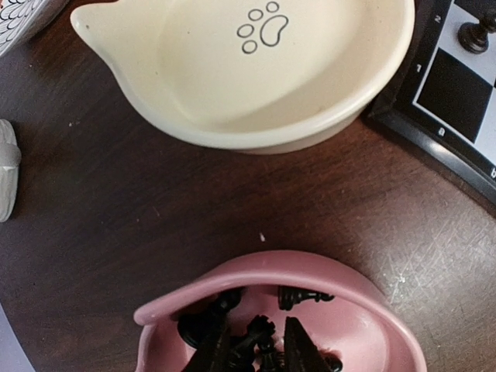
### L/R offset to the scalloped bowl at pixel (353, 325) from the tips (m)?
right by 0.043 m

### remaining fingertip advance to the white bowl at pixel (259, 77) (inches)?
2.2 in

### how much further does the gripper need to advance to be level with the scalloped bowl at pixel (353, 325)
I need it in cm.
0.6 cm

